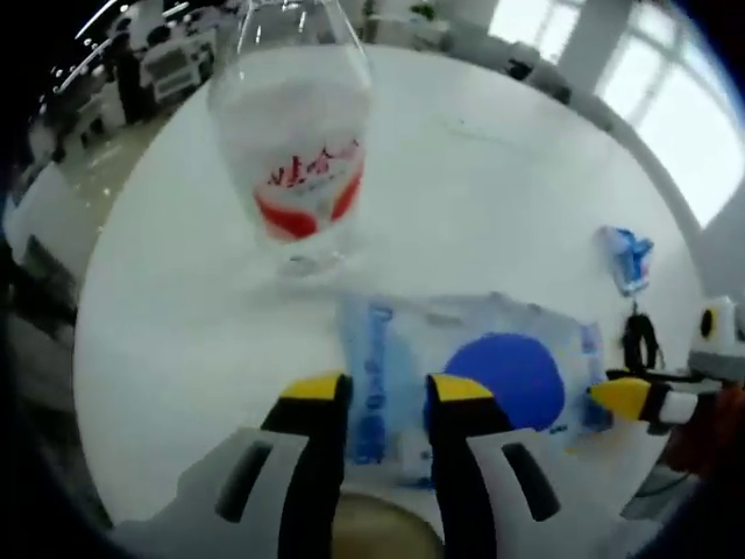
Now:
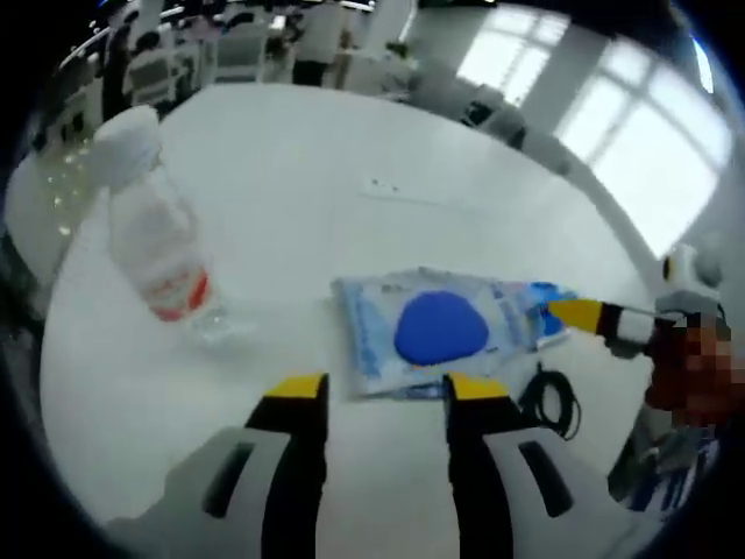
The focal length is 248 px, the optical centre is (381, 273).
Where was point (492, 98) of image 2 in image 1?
[529, 56]
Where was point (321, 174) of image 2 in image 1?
[404, 112]
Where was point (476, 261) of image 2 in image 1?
[567, 201]
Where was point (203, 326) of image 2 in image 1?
[302, 266]
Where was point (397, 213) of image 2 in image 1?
[490, 150]
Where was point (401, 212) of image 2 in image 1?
[493, 149]
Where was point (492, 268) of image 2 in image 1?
[581, 210]
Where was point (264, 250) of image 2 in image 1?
[368, 179]
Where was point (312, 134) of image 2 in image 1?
[378, 80]
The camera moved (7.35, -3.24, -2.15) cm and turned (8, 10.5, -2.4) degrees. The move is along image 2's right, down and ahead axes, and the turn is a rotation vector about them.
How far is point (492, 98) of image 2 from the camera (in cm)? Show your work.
Same point in image 1: (529, 56)
Lens distortion: too large to triangulate
Depth by eye ≈ 197.8 cm
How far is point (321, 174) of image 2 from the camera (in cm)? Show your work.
Same point in image 1: (404, 112)
Lens distortion: too large to triangulate
Depth by eye ≈ 34.2 cm
